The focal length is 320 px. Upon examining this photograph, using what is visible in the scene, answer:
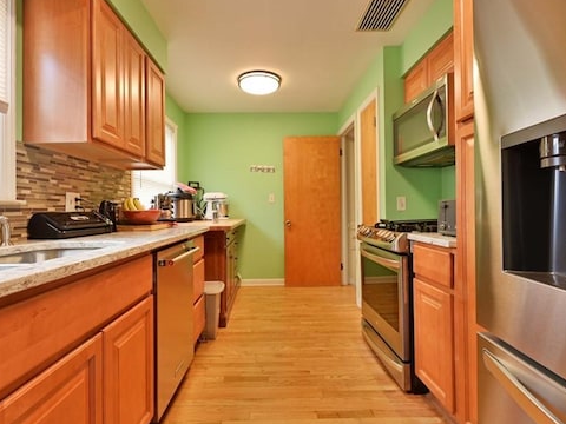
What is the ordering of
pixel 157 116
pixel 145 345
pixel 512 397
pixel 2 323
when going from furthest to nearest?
pixel 157 116 → pixel 145 345 → pixel 512 397 → pixel 2 323

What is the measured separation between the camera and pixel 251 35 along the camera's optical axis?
2.51 m

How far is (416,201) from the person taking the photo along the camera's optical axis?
2.71 meters

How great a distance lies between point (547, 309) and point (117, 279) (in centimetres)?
118

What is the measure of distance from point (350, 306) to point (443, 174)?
1.64 m

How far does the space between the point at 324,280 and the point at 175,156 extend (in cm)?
255

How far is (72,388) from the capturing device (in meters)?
0.82

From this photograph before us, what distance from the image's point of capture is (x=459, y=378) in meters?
1.41

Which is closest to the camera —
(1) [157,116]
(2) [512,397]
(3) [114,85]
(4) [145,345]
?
(2) [512,397]

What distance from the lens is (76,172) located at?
1.84 meters

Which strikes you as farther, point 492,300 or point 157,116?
point 157,116

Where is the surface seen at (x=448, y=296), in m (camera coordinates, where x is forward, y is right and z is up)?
(1.47, 0.74, -0.38)

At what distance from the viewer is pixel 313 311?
3279 millimetres

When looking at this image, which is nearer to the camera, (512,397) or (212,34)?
(512,397)

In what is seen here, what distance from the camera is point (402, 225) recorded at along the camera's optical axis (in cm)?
212

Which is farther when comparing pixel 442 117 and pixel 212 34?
pixel 212 34

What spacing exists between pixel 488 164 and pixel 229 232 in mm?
2630

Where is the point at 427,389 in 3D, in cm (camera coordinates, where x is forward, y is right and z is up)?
(183, 80, -99)

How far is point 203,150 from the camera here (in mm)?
4486

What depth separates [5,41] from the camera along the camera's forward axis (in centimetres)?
137

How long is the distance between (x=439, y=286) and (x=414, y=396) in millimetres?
711

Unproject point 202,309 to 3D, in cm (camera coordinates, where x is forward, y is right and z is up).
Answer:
(236, -61, -72)

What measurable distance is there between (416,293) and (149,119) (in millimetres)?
2047
